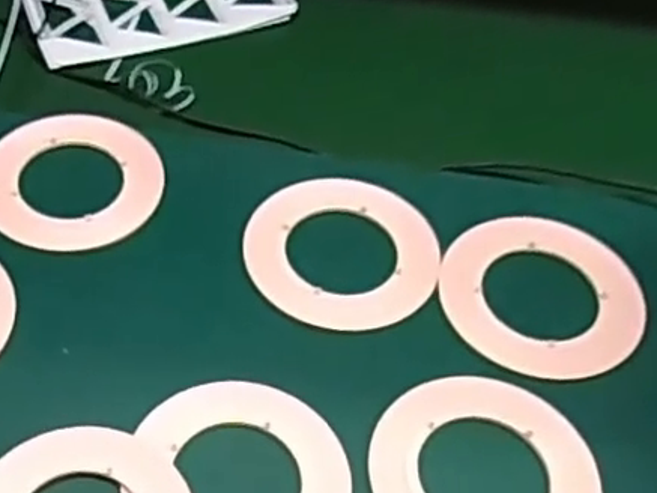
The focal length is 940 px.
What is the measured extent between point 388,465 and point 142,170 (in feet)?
0.716

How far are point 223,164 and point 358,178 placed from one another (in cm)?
7.7

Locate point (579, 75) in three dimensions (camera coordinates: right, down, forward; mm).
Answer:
(162, -110, 673)

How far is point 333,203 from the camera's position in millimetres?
532

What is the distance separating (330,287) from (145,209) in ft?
0.363

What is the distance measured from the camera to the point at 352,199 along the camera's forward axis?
535mm

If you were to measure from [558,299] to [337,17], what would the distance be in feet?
0.848

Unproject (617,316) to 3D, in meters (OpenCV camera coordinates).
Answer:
(0.144, 0.037, 0.506)

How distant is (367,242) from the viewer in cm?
51.9

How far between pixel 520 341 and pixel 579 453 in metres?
0.064

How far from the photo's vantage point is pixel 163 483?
16.10 inches

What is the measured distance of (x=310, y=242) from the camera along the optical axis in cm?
51.5

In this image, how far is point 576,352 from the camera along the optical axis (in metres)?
0.488

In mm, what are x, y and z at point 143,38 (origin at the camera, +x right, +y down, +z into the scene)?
(-122, -136, 627)

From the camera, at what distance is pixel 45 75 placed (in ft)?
1.934

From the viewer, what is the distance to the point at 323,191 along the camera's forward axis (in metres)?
0.534

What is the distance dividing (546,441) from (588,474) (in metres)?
0.023

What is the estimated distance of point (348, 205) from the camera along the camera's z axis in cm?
53.3
